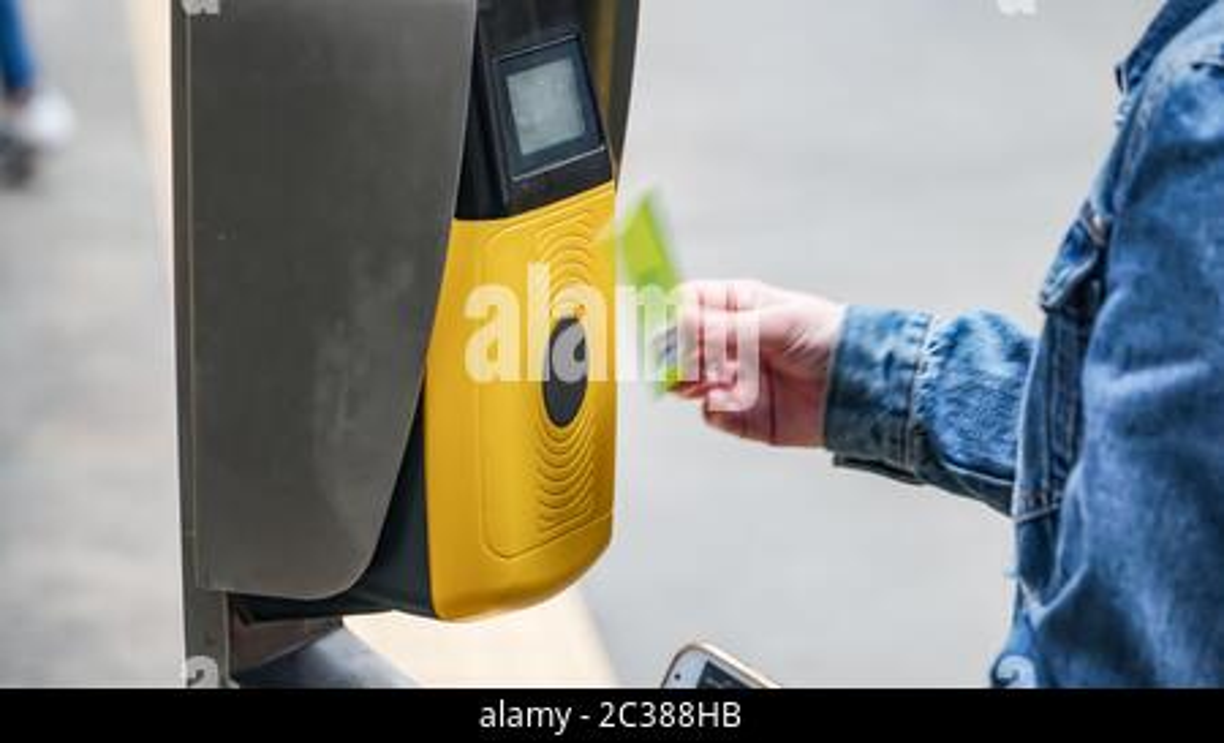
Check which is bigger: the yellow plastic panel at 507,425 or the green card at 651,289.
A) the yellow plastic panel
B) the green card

A

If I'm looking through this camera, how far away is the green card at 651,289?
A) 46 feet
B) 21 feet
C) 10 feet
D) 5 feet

D

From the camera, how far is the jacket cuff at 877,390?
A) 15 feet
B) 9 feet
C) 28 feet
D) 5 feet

D

